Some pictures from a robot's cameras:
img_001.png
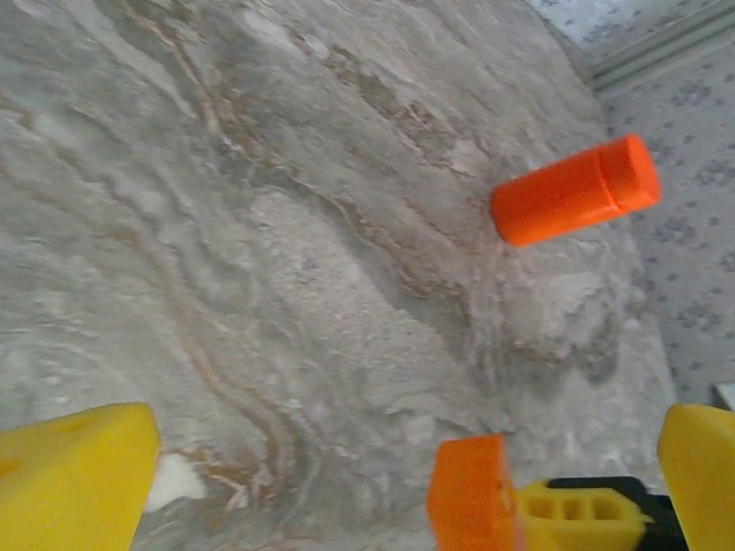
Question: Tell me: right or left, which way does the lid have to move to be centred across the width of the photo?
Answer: left

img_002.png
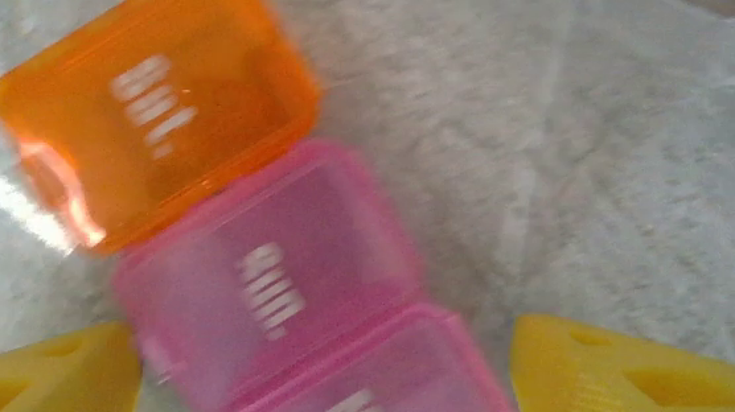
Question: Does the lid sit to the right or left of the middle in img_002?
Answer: left

